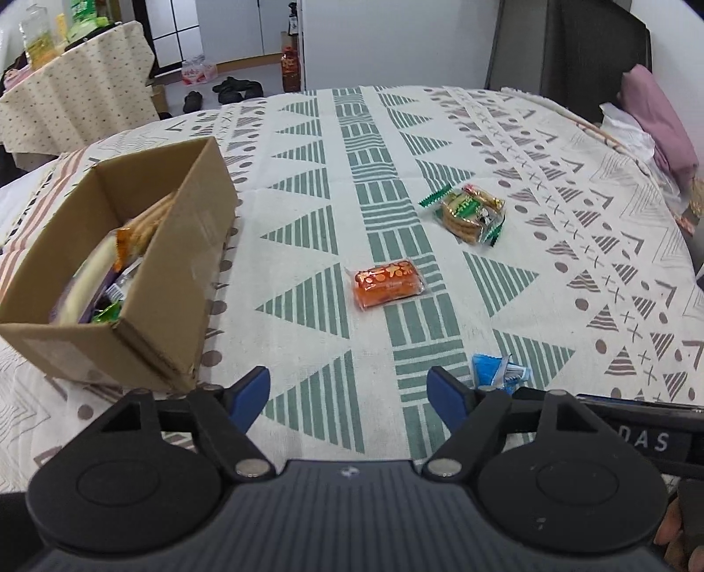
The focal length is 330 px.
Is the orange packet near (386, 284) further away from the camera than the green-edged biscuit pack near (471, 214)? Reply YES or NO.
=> NO
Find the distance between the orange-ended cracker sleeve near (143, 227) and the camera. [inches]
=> approx. 9.1 inches
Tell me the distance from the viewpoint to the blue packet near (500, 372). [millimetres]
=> approx. 197 millimetres
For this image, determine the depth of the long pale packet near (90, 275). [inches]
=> approx. 8.2 inches
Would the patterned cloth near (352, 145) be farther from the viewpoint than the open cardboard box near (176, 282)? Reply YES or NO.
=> YES
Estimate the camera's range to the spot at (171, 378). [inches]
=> approx. 7.0 inches
